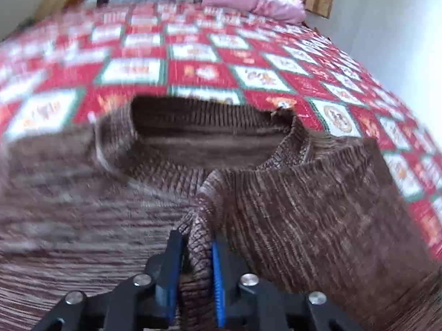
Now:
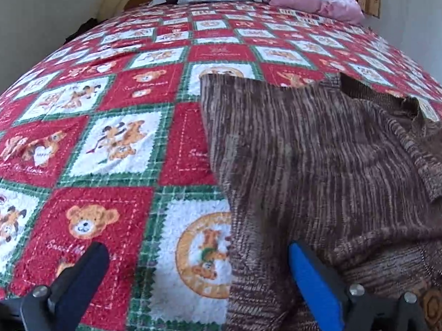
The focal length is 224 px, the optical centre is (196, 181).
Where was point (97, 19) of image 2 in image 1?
[33, 18]
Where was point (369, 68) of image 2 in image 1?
[266, 69]
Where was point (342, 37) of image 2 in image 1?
[258, 36]
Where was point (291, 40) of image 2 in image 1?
[177, 44]
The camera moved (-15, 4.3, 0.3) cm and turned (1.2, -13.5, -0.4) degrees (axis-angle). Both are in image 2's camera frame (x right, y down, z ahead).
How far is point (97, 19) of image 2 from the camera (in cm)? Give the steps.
Match in image 1: (33, 18)
Lens distortion: too large to triangulate
Estimated depth ≈ 118.9 cm
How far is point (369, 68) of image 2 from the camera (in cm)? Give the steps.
Match in image 1: (266, 69)
Lens distortion: too large to triangulate
Estimated depth ≈ 30.7 cm
